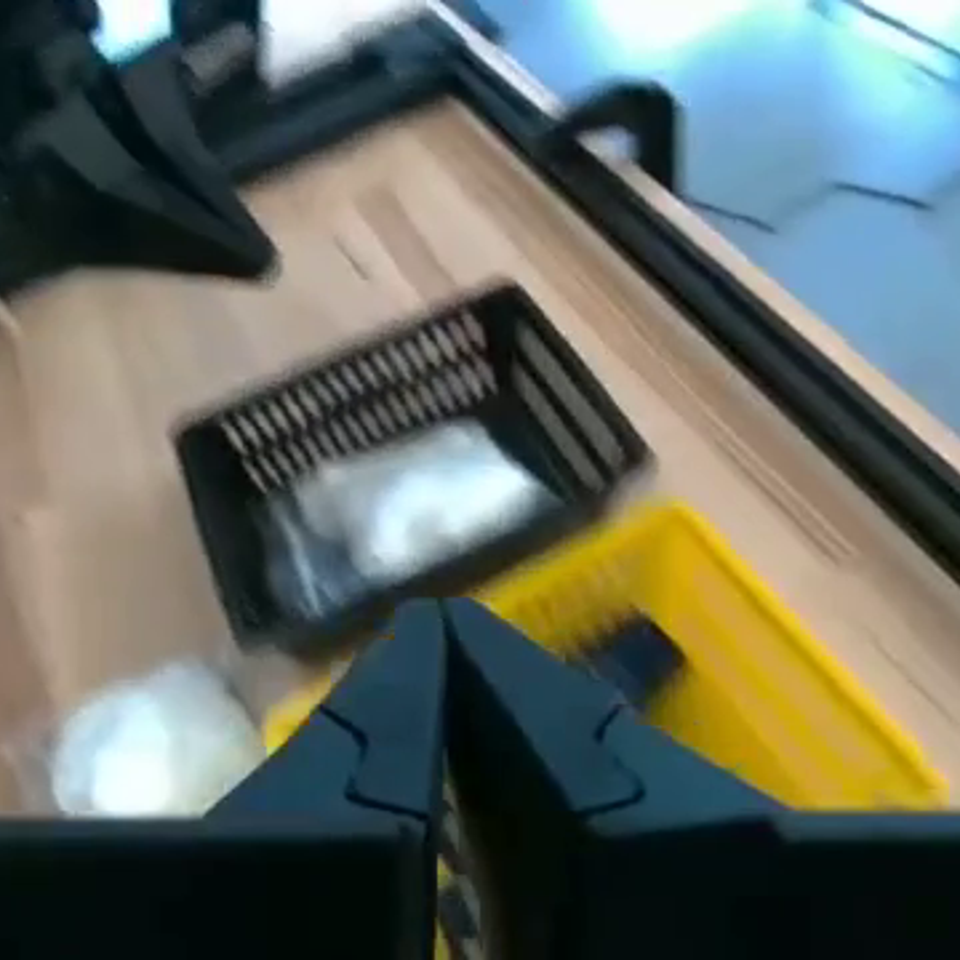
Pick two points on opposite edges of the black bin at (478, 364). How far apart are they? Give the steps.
True size: about 15.5 cm
Edges: (209, 560), (592, 380)
Size in the image = sqrt((592 - 209)^2 + (560 - 380)^2) = 423 px
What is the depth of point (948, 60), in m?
1.737
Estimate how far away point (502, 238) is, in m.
0.454
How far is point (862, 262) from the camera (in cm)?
148.1
